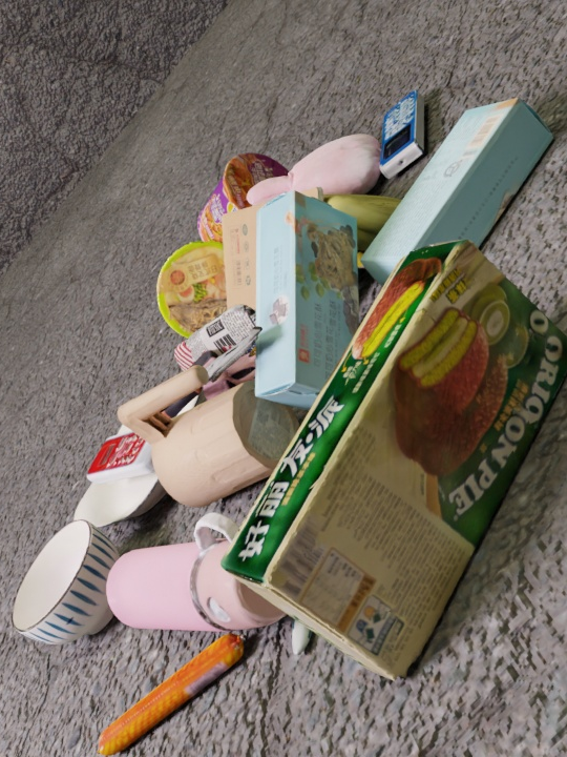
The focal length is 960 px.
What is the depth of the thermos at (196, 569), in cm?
71.4
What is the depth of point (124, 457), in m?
0.962
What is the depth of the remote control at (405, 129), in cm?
101.9
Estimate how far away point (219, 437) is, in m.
0.770
